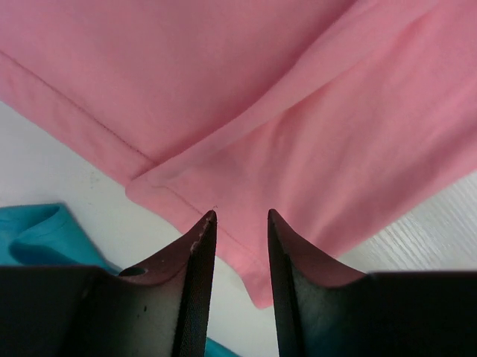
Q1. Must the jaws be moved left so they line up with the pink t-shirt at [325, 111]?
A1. no

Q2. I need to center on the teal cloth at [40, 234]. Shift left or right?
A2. Left, judging by the image.

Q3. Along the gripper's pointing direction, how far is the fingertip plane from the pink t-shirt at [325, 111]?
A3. Close to 5 centimetres.

